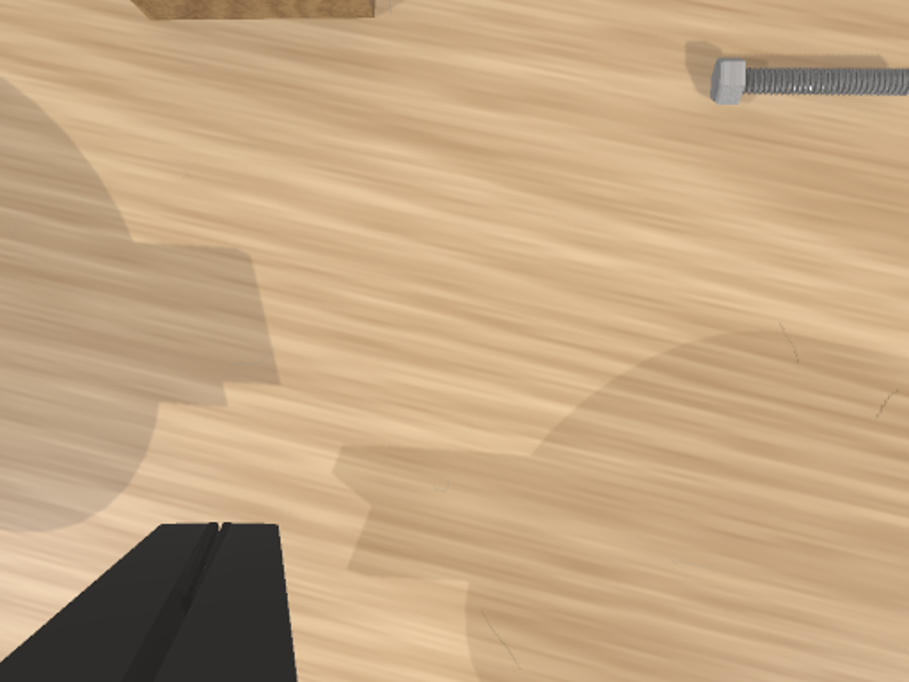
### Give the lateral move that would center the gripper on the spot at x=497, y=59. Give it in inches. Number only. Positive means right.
1.8

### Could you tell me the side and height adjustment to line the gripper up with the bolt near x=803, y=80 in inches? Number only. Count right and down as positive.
4.1, -2.5

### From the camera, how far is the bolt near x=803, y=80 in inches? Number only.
5.4

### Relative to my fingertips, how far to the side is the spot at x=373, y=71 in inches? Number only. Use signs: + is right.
0.9

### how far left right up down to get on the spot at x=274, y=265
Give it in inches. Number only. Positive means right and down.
0.1, -1.1

